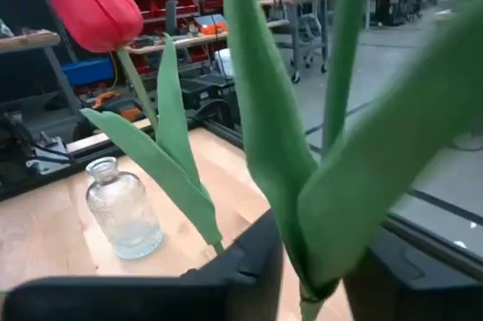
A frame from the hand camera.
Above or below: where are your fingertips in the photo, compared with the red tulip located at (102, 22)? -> below
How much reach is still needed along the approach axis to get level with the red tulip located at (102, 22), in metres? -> 0.055 m
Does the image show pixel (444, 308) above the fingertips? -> no
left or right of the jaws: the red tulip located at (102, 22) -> left
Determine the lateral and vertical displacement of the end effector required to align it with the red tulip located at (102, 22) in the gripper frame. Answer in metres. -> 0.095 m to the left, then 0.070 m up
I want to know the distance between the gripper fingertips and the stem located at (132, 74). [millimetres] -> 119 mm
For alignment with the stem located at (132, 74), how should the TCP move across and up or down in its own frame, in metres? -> 0.089 m to the left, then 0.046 m up
